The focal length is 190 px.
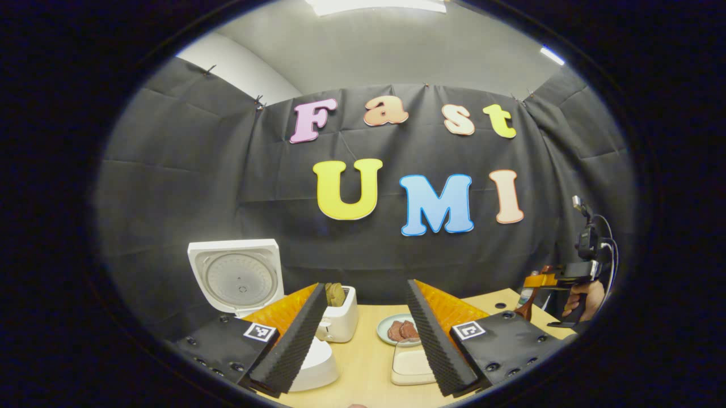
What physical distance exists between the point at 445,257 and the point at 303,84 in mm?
3026

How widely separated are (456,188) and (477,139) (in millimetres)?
363

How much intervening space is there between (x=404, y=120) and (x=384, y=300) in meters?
1.100

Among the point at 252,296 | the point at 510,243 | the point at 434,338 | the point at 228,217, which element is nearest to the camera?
the point at 434,338

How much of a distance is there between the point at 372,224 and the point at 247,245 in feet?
1.927

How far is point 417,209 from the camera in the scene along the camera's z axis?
834 mm

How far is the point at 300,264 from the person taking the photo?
2.848ft

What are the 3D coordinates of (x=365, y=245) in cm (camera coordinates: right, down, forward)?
(0.4, 21.1, 85.3)

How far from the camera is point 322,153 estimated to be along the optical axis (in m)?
0.922

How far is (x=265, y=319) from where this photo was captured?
0.077 m

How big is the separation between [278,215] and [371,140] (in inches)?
26.49

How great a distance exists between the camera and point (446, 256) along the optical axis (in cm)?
79.5

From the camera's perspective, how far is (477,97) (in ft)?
2.620

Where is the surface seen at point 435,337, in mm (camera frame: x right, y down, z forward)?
(36, 75, 63)

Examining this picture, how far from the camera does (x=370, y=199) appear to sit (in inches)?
34.05

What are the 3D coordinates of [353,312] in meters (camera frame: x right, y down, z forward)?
(-0.042, 0.431, 0.549)

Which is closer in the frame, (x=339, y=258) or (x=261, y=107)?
(x=339, y=258)

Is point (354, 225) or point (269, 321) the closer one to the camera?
point (269, 321)

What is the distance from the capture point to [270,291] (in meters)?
0.429

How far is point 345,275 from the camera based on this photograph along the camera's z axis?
2.797ft

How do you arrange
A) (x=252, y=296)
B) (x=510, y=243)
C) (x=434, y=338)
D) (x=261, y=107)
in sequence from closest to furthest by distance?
(x=434, y=338) < (x=252, y=296) < (x=510, y=243) < (x=261, y=107)

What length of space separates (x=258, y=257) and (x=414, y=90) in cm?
123.0

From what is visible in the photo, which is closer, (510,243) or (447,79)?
(510,243)
